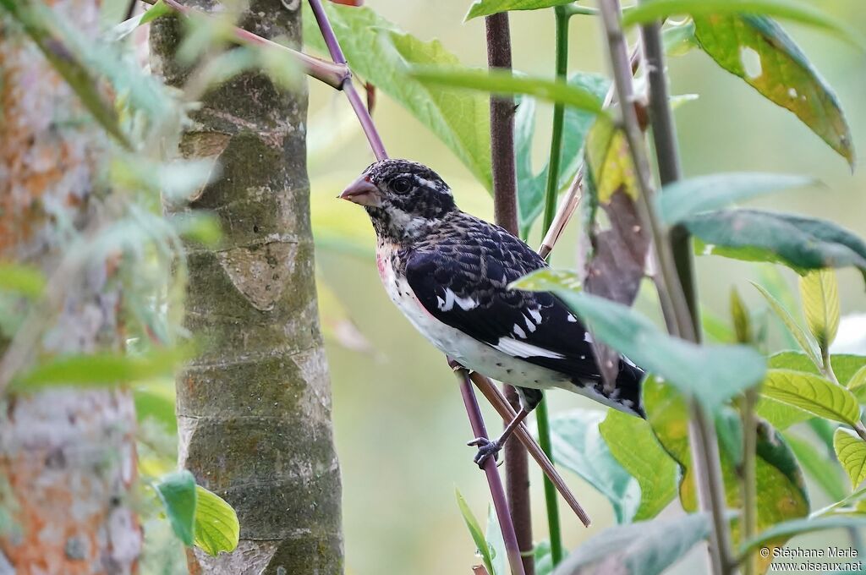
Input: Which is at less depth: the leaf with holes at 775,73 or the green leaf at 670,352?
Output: The green leaf
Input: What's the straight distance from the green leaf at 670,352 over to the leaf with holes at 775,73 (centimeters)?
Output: 22 cm
